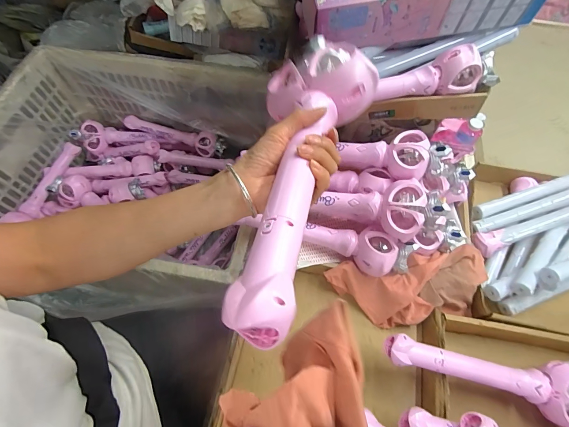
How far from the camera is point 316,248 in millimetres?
635

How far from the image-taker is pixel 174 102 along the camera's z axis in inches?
40.30

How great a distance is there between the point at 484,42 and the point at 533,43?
0.63 m

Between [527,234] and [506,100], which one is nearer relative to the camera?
[527,234]

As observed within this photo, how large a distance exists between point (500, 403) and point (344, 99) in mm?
602

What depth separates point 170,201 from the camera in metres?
0.30

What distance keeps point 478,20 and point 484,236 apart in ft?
1.36

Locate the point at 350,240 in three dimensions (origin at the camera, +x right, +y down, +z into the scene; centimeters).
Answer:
(12.4, 5.1, 59.3)

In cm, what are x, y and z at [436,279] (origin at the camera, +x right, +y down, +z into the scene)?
(28.8, 12.6, 59.7)

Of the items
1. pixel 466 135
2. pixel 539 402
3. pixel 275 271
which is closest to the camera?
pixel 275 271

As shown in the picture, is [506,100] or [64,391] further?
[506,100]

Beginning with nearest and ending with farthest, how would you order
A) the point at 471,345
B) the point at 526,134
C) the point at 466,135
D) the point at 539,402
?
the point at 539,402 < the point at 471,345 < the point at 466,135 < the point at 526,134

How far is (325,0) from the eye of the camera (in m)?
0.54

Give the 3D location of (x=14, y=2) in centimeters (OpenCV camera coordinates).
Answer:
(-135.0, -105.2, 157.3)

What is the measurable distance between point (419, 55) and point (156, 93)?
787 mm

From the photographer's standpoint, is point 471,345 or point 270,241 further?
point 471,345

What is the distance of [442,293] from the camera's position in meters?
0.59

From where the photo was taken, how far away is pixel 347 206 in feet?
1.91

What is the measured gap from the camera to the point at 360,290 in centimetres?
60.4

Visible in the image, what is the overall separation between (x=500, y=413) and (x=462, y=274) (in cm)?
24.1

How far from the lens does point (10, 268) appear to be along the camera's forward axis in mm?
271

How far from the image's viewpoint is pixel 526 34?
1.05 meters

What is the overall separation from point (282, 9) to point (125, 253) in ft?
2.53
